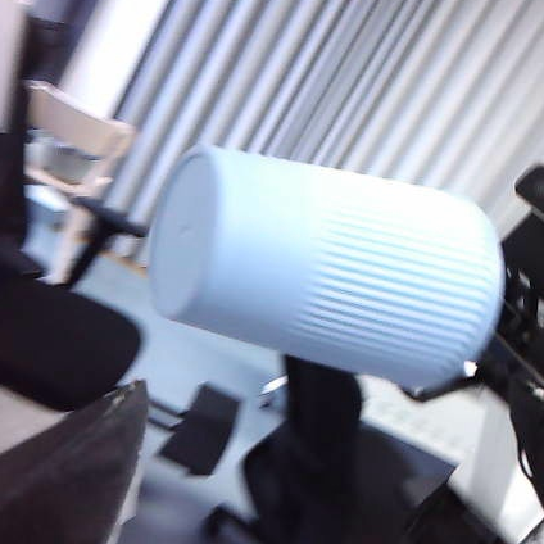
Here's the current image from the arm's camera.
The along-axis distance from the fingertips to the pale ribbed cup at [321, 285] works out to 8 cm.
